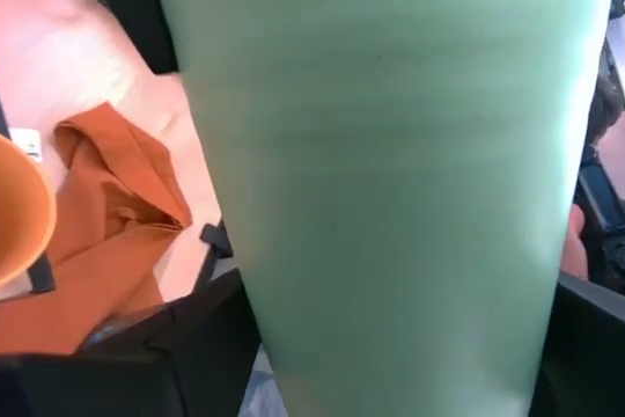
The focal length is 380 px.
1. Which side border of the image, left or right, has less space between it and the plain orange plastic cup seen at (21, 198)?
left
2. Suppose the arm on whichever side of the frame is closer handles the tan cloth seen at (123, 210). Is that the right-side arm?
no
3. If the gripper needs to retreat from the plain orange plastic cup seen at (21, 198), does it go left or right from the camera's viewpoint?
right
